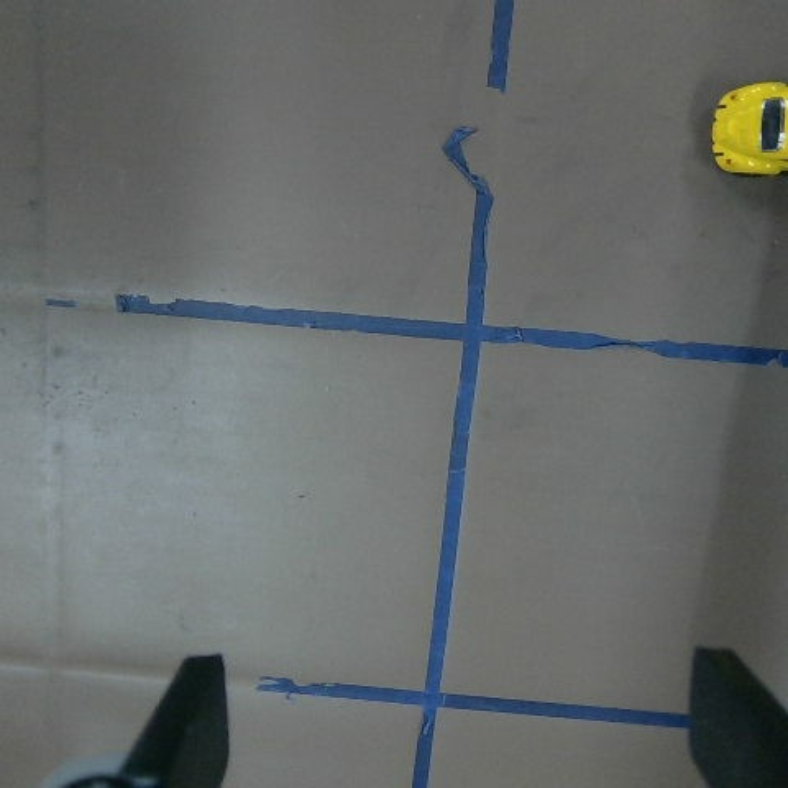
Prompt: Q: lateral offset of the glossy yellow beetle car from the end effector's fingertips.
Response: Right by 18.3 centimeters

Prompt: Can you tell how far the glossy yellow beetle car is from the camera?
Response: 39.2 centimeters

